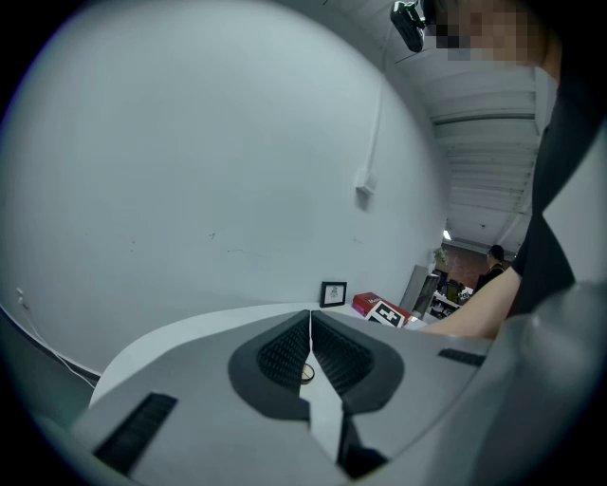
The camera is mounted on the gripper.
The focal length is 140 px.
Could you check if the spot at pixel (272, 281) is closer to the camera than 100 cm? yes
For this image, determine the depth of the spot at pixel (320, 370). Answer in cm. 27.4 cm
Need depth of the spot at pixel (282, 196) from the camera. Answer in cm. 44.8 cm
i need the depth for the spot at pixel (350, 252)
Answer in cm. 65.4 cm
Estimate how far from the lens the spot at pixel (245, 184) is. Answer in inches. 15.2 in
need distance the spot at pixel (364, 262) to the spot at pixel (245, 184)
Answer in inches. 25.9 in
